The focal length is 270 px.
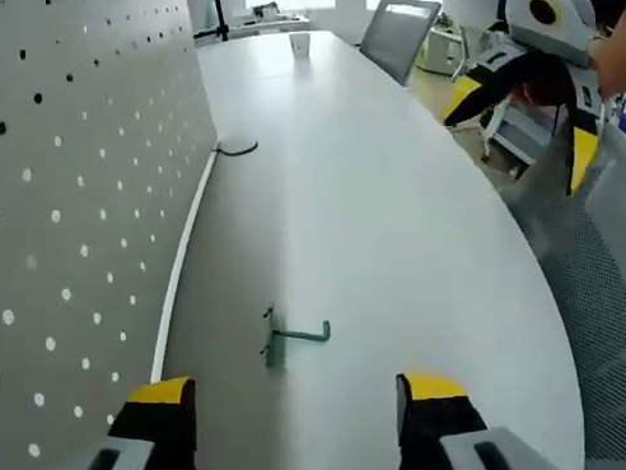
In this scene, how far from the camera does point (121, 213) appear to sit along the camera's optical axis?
0.136m

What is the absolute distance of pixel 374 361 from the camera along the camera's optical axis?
0.164 meters

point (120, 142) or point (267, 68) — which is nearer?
point (120, 142)

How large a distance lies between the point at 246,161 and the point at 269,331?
0.224m

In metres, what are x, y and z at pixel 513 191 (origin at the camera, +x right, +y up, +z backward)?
(0.252, 0.059, -0.266)

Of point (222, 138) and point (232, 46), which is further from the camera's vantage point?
point (232, 46)

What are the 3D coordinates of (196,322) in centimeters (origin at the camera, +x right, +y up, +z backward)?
(-8.7, -6.5, -18.2)

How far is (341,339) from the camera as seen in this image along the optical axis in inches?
6.88

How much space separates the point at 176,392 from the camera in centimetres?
8.1

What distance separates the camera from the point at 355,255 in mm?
222

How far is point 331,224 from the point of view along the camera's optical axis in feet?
0.802

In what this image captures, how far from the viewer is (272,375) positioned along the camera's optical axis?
15.8 cm

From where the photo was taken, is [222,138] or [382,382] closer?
[382,382]

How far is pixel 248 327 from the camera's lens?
0.592 feet

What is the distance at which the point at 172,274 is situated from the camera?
0.201 m

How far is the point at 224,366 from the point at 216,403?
0.027 meters

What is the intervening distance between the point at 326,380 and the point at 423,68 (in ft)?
16.082

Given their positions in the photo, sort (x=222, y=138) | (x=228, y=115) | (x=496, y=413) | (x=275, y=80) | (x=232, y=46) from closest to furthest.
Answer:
(x=496, y=413) < (x=222, y=138) < (x=228, y=115) < (x=275, y=80) < (x=232, y=46)

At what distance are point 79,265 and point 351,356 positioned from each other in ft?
0.565

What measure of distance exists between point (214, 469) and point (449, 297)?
0.696 ft

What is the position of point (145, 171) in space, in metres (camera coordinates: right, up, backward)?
(-0.120, 0.049, -0.165)

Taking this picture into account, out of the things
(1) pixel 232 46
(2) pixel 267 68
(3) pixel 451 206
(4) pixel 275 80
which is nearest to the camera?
(3) pixel 451 206

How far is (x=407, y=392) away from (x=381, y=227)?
173mm
